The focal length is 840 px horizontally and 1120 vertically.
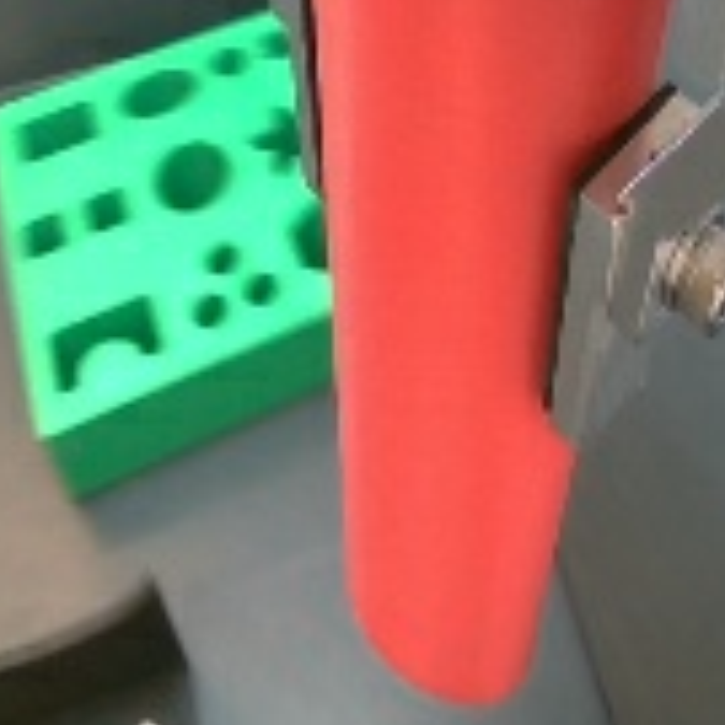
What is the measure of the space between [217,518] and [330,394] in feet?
0.301

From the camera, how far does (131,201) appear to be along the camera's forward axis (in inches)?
21.83

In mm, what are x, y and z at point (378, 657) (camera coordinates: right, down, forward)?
(9, 120, 448)

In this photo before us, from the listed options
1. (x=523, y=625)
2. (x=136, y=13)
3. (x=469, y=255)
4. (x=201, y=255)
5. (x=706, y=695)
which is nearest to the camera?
(x=469, y=255)

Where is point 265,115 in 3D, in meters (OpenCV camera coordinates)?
(-0.065, -0.126, 0.589)

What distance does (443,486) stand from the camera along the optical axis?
162mm

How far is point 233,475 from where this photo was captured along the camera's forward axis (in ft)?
1.671

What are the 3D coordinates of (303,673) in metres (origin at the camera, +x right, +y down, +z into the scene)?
(-0.031, 0.126, 0.447)

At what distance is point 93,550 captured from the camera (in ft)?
1.612

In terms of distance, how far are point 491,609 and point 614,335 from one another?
0.075m

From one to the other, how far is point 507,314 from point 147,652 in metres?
0.336

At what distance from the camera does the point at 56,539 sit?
1.628 feet

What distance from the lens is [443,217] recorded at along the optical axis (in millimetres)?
128

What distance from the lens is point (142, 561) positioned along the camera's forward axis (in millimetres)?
486

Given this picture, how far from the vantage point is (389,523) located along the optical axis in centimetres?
17.5

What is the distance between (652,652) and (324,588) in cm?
17.9

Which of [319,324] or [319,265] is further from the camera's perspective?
[319,265]

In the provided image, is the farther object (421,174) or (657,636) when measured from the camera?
(657,636)

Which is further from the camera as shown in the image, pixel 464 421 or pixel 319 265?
pixel 319 265

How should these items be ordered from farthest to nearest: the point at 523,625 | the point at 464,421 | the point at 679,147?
the point at 523,625 > the point at 464,421 > the point at 679,147

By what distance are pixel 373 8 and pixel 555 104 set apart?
2.7 cm

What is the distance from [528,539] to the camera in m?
0.179

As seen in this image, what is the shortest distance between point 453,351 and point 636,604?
1.040ft
